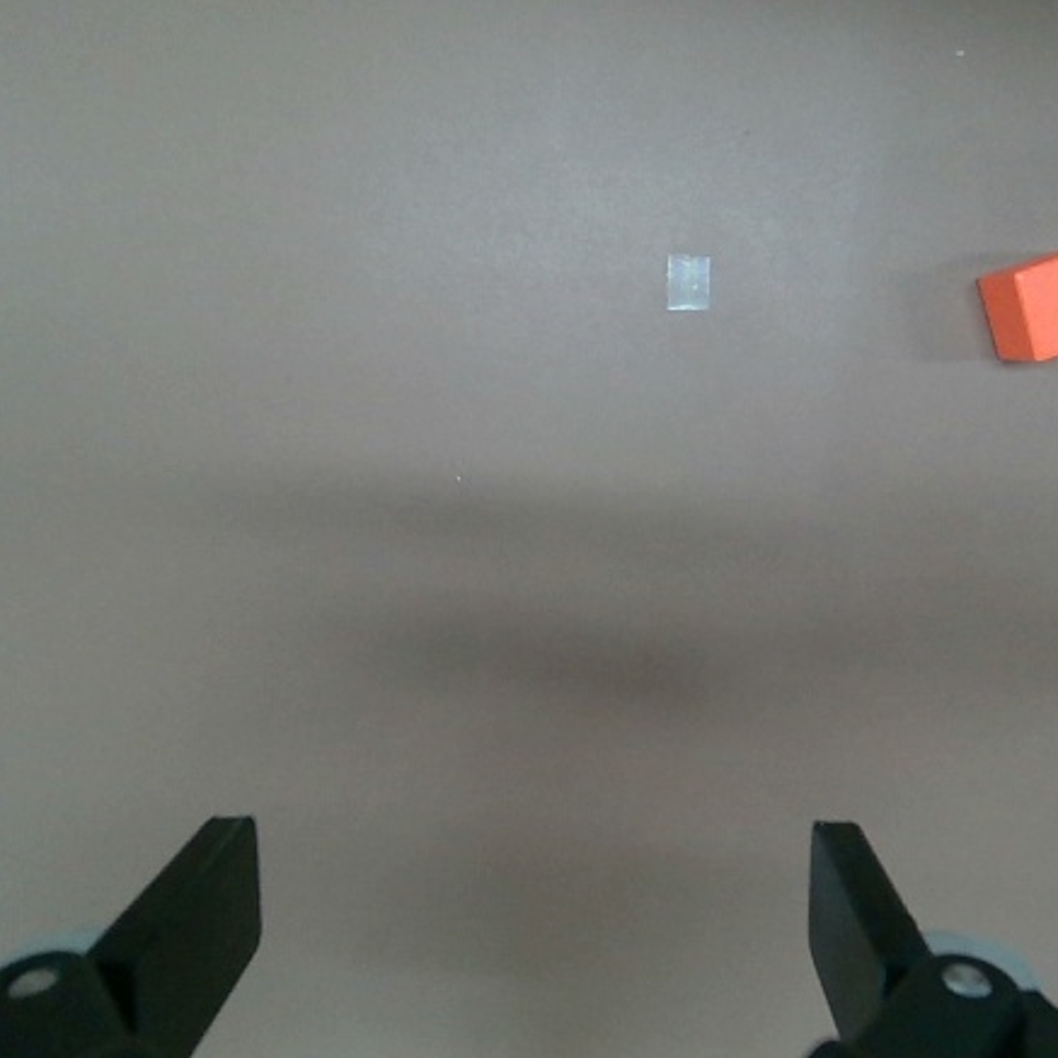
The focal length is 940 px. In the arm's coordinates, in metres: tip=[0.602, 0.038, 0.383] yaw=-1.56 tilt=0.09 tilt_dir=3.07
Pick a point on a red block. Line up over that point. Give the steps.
Red block: at (1054, 306)
Spot straight below the gripper: (582, 476)
Error right in the image ≈ 0.245 m
Error up in the image ≈ 0.092 m
Image right, in the arm's axes = (cos(yaw), sin(yaw)) = (cos(-1.56), sin(-1.56)) = (0.011, -1.000)
Image up, in the arm's axes = (-sin(yaw), cos(yaw)) = (1.000, 0.011)
Move = error right · image right + error up · image up = 0.245 · (0.011, -1.000) + 0.092 · (1.000, 0.011) = (0.095, -0.244) m
Goal = tip + move = (0.602, 0.038) + (0.095, -0.244) = (0.697, -0.206) m
Length of the move = √(0.095² + (-0.244)²) = 0.262 m
Lined up before the move (within 0.02 m)? 0.262 ≥ 0.02, so no
